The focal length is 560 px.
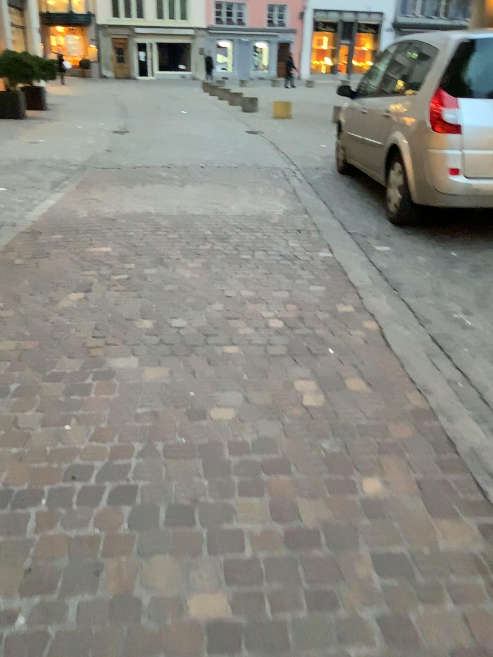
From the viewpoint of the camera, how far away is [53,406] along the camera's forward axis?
2294mm

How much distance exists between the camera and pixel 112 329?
296 centimetres

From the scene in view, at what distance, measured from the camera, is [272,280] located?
3.68 metres

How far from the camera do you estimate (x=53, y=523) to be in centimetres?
170

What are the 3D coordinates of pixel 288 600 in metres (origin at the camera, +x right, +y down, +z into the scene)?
(0.11, 0.70, 1.47)

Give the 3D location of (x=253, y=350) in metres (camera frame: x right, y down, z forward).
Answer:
(0.04, 0.11, 2.78)

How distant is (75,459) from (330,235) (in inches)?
127

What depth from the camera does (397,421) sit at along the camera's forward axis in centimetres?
226

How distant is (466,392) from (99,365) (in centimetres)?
166

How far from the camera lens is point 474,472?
1997mm

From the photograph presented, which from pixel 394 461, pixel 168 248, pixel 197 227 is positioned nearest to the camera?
pixel 394 461

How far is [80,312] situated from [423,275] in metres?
2.29

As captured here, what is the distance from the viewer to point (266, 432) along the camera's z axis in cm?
216

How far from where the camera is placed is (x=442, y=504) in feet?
6.02

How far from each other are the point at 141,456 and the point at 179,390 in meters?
0.47

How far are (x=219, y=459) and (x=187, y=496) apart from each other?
0.71 feet

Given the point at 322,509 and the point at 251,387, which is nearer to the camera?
the point at 322,509

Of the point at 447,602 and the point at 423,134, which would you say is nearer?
the point at 447,602

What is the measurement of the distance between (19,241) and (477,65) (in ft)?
12.6

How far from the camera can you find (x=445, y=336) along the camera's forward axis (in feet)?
9.89

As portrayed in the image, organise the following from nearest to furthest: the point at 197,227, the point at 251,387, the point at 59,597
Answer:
the point at 59,597 < the point at 251,387 < the point at 197,227

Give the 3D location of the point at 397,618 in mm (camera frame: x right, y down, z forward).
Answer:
(381, 733, 1432)

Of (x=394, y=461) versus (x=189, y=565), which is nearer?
(x=189, y=565)
